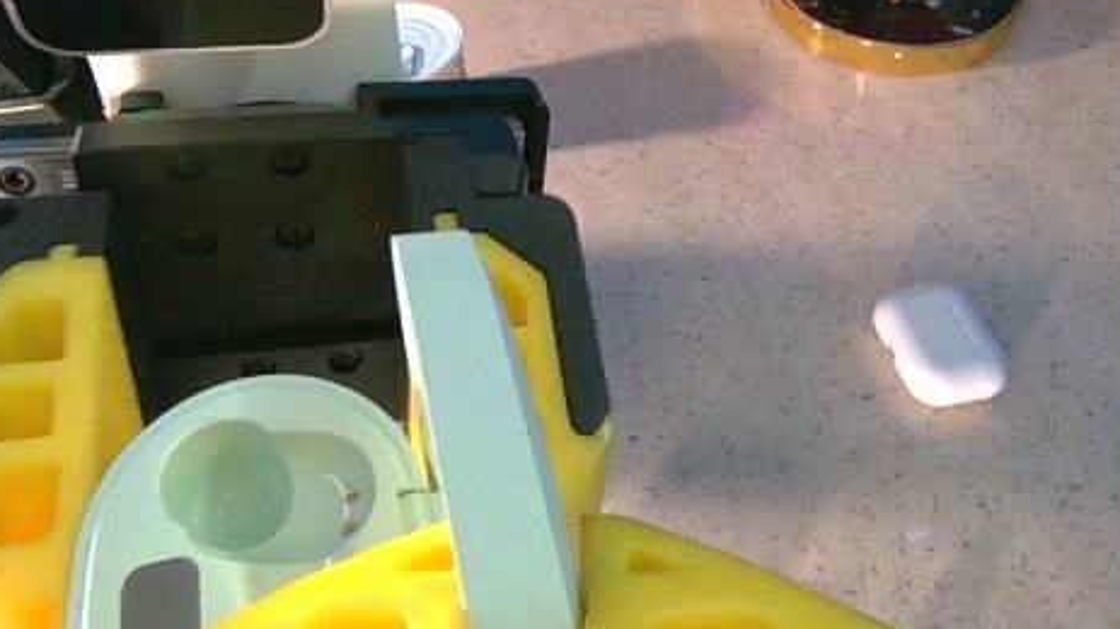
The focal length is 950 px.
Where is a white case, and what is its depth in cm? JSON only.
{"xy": [949, 359], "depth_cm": 40.4}
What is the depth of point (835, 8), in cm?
58.9
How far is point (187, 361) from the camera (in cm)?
16.8
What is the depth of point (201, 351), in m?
0.169
